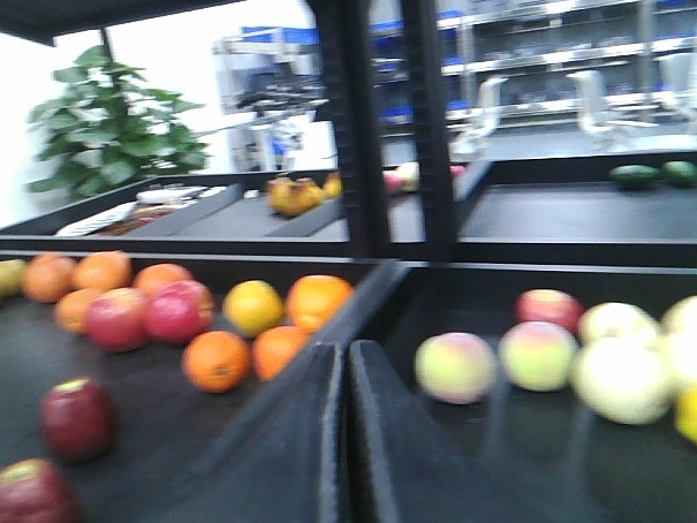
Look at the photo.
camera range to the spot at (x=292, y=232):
128.9 cm
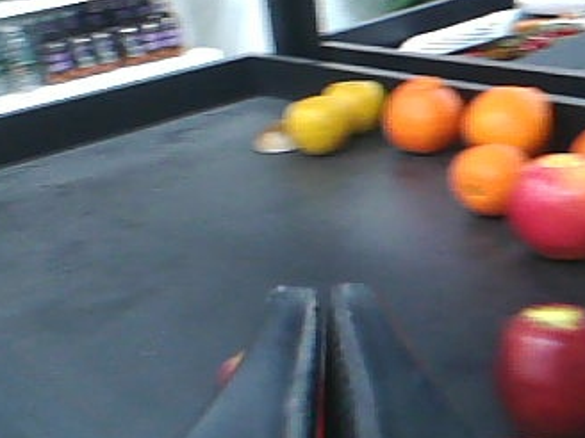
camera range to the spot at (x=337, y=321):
10.9 cm
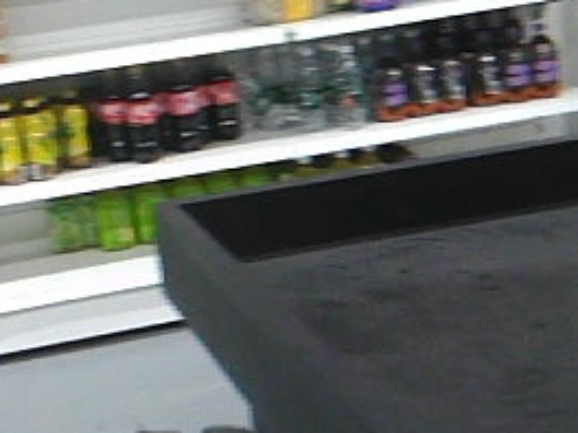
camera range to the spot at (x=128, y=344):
267.8 cm
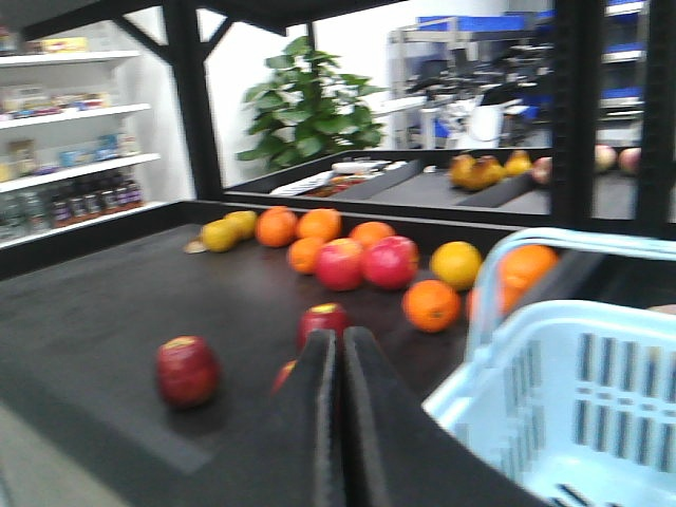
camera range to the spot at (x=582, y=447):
46.1 cm
